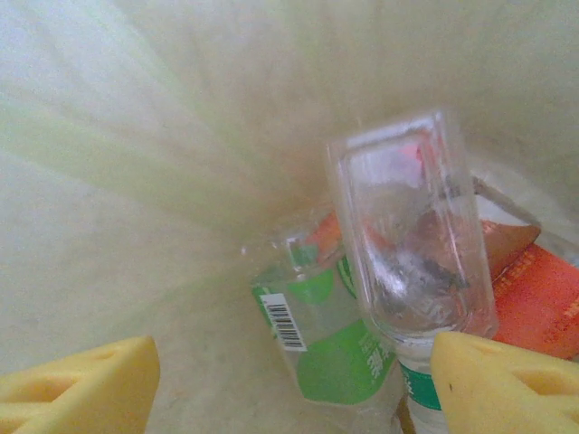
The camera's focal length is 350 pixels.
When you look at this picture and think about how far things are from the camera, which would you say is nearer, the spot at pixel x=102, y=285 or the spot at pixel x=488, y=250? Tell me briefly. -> The spot at pixel x=102, y=285 is closer to the camera.
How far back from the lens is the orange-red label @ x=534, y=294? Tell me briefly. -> Somewhere near 19.1 centimetres.
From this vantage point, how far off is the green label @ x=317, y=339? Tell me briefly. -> I'd estimate 17.6 centimetres.
